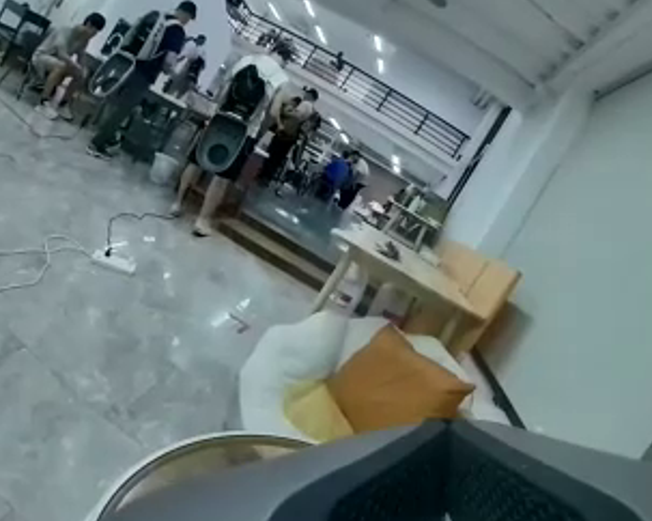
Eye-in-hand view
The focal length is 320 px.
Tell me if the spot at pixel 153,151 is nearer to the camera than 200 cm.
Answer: no
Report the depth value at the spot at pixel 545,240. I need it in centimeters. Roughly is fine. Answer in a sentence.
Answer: Seen from the camera, the spot at pixel 545,240 lies at a depth of 158 cm.
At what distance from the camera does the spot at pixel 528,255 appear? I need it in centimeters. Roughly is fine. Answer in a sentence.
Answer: From where the picture was taken, the spot at pixel 528,255 is about 172 cm away.
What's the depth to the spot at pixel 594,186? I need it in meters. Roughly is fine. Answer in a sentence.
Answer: The spot at pixel 594,186 is at a depth of 1.31 m.
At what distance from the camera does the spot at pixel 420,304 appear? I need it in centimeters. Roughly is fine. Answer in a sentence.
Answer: From the viewpoint of this photo, the spot at pixel 420,304 is 250 cm away.
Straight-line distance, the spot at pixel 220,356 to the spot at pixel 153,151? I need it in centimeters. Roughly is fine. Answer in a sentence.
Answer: Taking depth into account, the spot at pixel 220,356 and the spot at pixel 153,151 are 301 cm apart.
